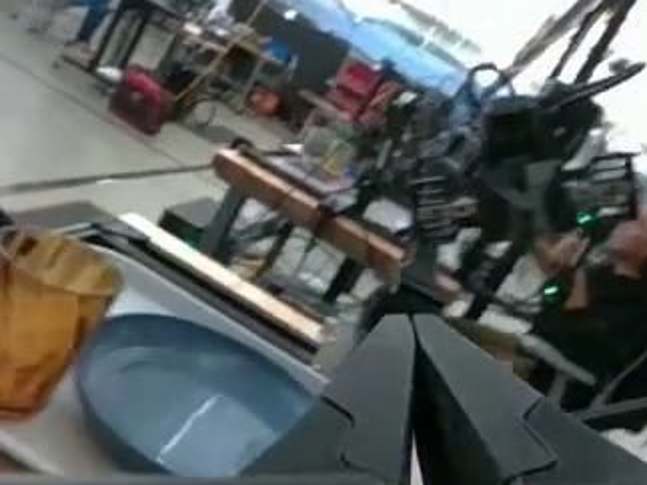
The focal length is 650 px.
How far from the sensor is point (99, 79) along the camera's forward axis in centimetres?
565.5

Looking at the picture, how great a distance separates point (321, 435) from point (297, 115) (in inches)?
221.65

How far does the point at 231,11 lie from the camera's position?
554.3 centimetres

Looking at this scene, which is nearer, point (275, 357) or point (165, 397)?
point (165, 397)

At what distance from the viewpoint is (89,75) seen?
5682 millimetres

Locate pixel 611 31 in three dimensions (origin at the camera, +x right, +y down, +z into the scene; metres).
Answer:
(0.787, -0.576, 1.713)

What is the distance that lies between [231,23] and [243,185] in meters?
4.160

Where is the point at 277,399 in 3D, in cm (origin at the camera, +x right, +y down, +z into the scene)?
(-4.4, 15.4, 64.2)

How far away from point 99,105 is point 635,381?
443.3 centimetres

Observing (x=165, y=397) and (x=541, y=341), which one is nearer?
(x=165, y=397)

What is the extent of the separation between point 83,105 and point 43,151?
1483 millimetres

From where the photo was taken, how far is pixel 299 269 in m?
2.848

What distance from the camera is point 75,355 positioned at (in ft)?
1.528

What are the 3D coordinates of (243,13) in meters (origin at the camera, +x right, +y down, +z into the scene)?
(-0.677, -1.955, 5.534)

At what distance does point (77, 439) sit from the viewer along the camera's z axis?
1.558 feet

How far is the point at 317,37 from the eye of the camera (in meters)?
5.464

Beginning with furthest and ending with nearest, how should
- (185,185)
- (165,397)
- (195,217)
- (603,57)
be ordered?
(185,185), (195,217), (603,57), (165,397)

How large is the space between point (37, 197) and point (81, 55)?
10.229ft

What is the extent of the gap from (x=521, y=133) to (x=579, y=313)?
165.0 cm

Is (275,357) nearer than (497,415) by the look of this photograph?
No

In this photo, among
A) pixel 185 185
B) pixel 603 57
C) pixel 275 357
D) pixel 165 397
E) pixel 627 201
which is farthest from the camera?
pixel 185 185

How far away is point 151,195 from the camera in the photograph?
3891 millimetres

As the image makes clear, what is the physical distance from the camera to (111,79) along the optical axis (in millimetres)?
5652
